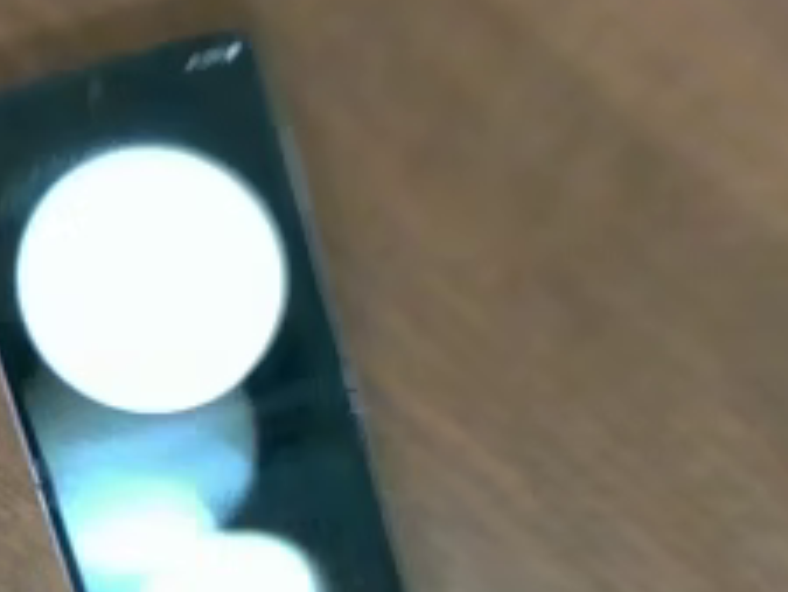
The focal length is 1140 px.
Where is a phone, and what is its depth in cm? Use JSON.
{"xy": [117, 176], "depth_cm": 24.5}
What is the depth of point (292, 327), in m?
0.253
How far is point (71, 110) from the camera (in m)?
0.243
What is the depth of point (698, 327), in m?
0.272
